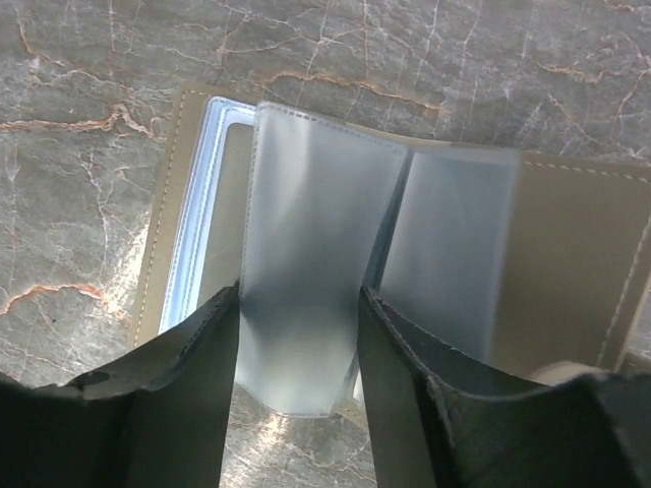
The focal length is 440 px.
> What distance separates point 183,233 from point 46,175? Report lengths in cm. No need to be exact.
Approx. 5 cm.
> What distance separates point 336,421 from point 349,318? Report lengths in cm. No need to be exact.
Approx. 5 cm.
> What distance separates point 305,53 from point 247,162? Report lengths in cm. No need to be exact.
Approx. 4 cm.
